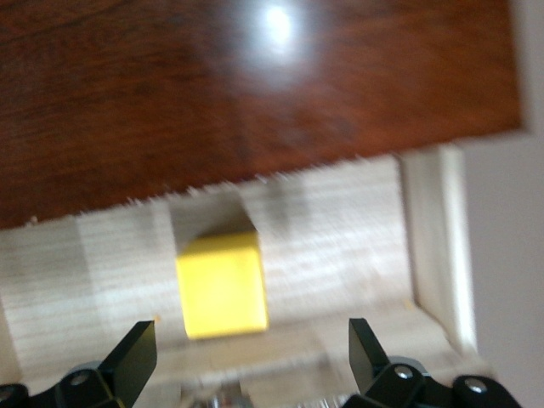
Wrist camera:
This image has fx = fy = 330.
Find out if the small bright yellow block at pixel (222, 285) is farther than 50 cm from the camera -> no
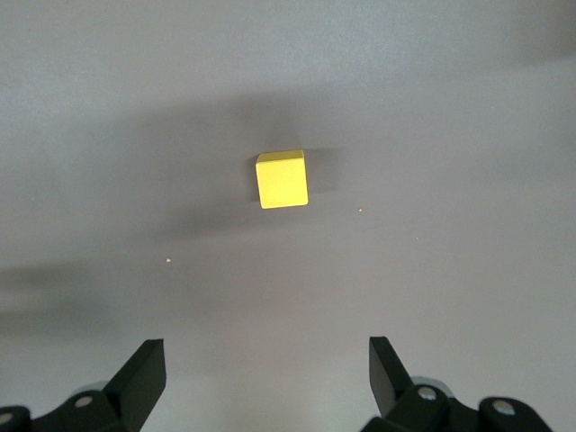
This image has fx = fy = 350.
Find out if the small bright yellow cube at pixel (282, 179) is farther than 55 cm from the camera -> no
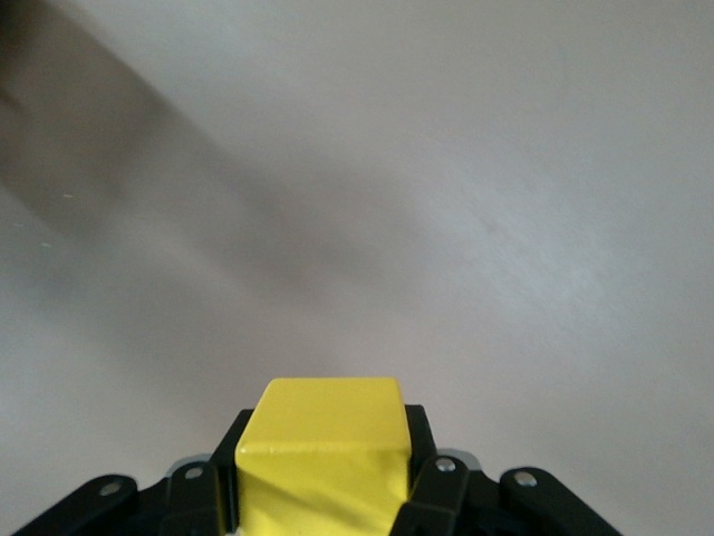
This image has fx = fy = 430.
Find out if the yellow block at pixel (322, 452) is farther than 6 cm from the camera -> yes
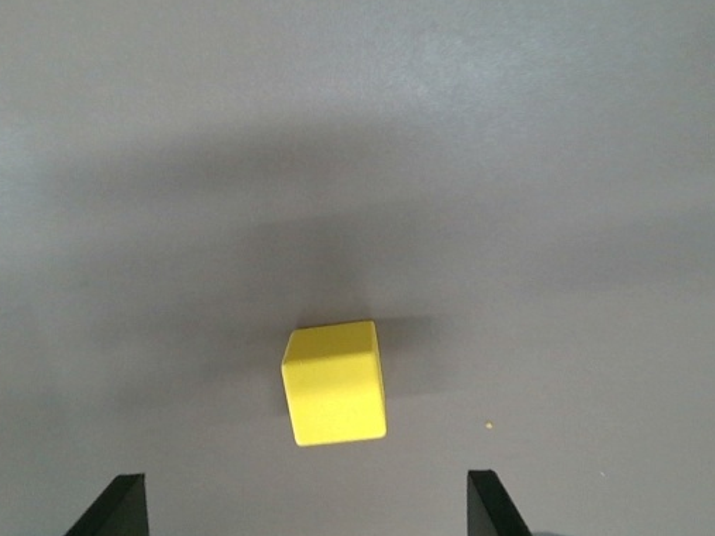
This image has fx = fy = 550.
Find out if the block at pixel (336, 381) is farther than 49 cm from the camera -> no
